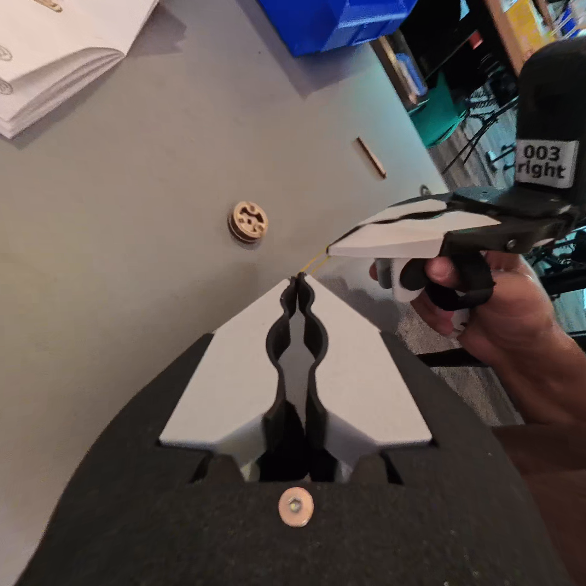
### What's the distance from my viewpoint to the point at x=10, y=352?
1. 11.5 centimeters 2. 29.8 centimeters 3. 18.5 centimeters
1. 11.5 centimeters

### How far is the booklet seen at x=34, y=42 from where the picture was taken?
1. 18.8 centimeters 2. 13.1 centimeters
2. 13.1 centimeters

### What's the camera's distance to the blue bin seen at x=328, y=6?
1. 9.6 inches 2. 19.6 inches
1. 9.6 inches

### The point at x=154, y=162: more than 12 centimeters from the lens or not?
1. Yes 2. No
1. Yes

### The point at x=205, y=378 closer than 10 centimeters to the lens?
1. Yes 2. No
1. Yes

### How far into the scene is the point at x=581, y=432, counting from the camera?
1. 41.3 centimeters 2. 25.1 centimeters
2. 25.1 centimeters

